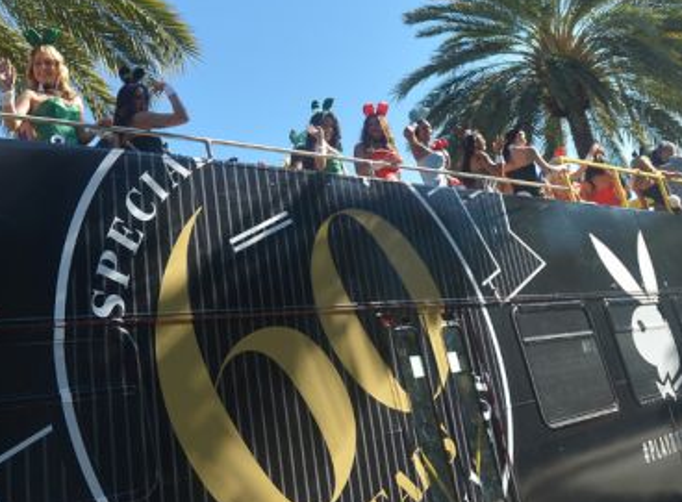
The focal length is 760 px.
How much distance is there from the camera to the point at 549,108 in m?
17.3

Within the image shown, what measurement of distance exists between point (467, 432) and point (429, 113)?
12.5m

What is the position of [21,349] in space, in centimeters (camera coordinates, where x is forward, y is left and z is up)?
(340, 151, -46)

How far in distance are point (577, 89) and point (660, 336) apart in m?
8.43

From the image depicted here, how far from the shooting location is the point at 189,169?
15.1 ft

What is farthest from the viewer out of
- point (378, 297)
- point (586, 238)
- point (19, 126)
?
point (586, 238)

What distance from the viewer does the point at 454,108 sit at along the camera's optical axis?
17337 millimetres

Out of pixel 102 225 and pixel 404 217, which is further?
pixel 404 217

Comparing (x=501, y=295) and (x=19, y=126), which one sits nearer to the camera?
(x=19, y=126)

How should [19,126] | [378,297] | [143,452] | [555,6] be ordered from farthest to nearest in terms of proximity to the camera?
[555,6] → [378,297] → [19,126] → [143,452]

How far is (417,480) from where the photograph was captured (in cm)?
527

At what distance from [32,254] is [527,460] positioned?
430cm

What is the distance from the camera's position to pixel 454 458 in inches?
222

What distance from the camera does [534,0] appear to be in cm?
1629

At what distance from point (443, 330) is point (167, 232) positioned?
2.61 meters

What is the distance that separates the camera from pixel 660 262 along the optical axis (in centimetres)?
969

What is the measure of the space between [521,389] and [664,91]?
12.4 metres

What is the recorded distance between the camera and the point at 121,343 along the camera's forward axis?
12.5 ft

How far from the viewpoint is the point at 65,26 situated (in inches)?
356

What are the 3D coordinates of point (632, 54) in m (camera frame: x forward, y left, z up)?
(15.86, -5.43, 3.68)

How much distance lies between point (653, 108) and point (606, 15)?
2585mm

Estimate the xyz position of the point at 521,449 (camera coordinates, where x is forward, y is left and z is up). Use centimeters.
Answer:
(620, -140, -158)

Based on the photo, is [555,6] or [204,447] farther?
[555,6]
